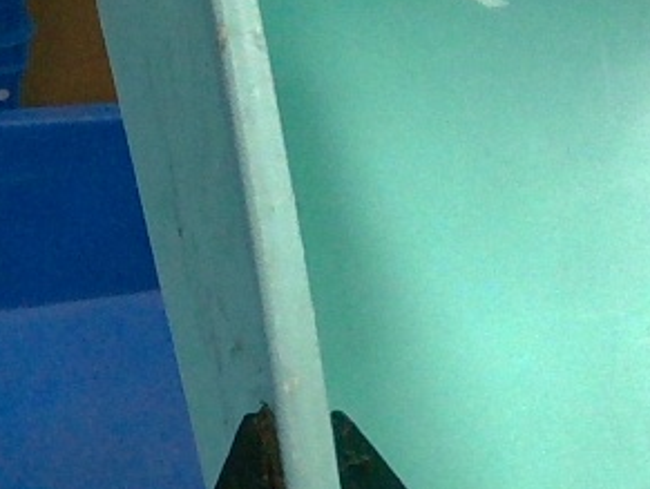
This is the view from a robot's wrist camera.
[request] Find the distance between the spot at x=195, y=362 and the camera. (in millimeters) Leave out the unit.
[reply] 127
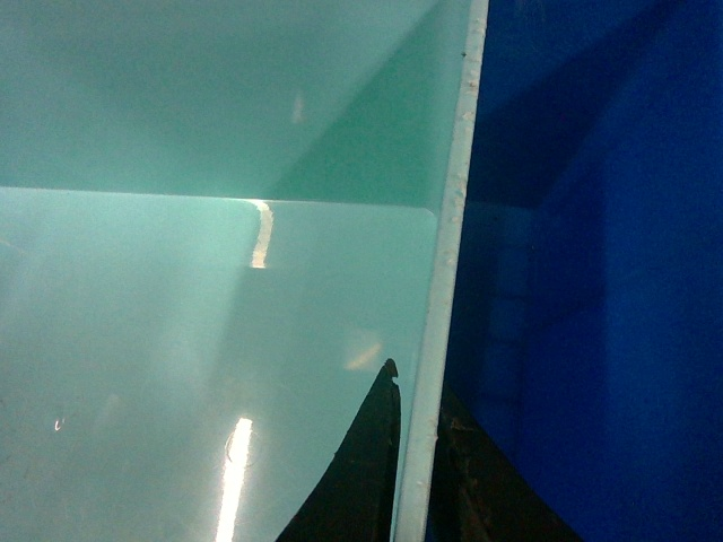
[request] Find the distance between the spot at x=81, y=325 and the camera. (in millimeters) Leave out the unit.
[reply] 189
